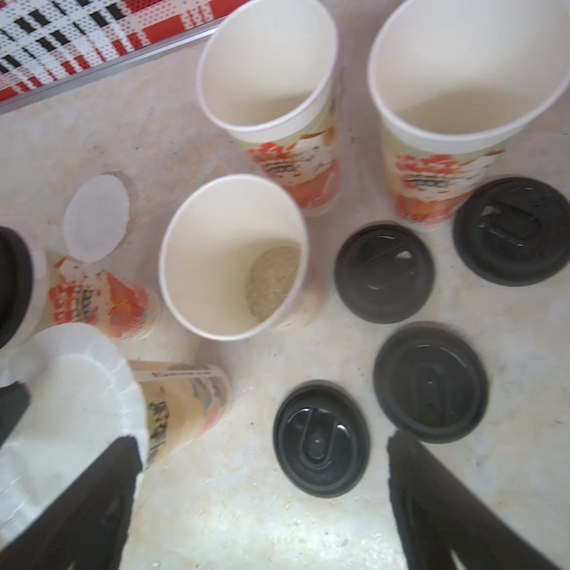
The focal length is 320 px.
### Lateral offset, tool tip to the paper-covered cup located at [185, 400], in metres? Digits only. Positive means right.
-0.058

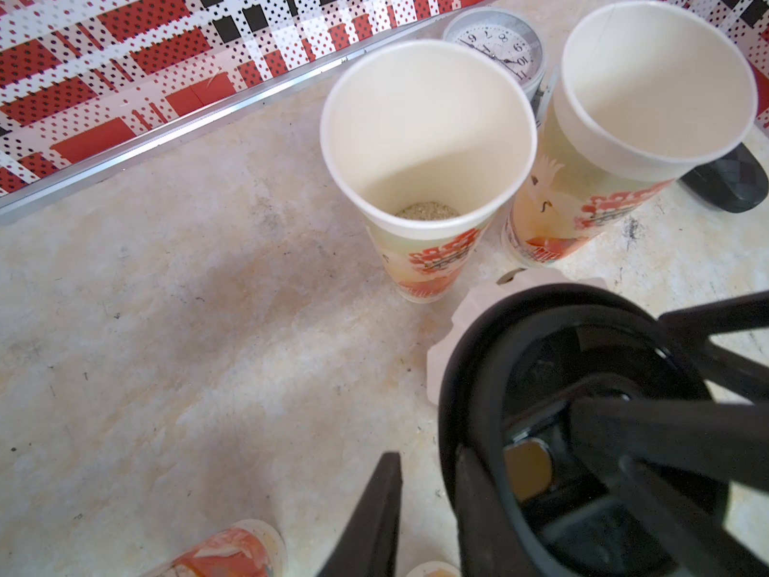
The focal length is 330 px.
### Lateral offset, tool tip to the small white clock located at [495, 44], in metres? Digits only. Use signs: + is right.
0.069

